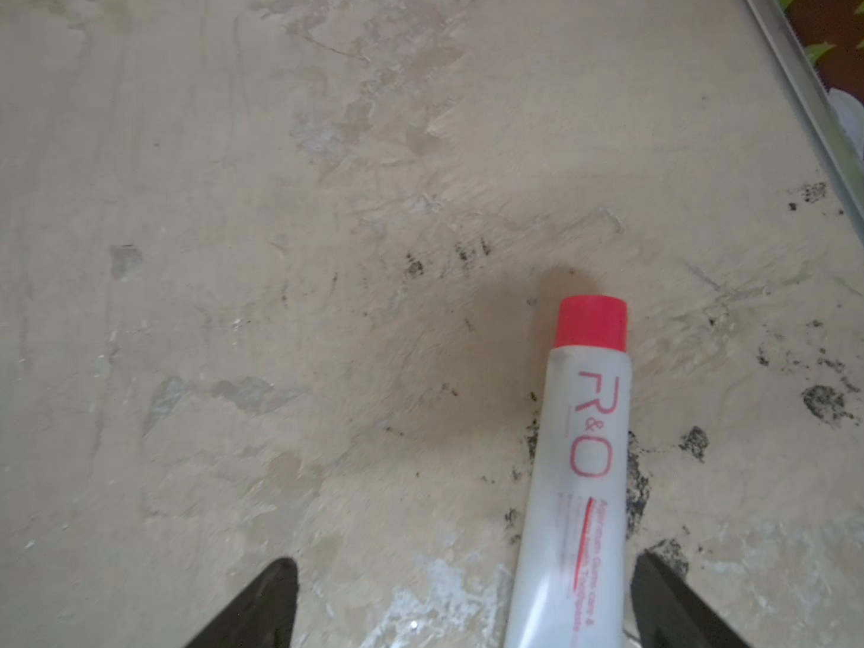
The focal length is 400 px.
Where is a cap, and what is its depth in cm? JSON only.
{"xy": [592, 315], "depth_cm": 15.3}
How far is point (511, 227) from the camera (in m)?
0.193
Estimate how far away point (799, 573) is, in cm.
16.0
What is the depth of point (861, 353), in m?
0.176
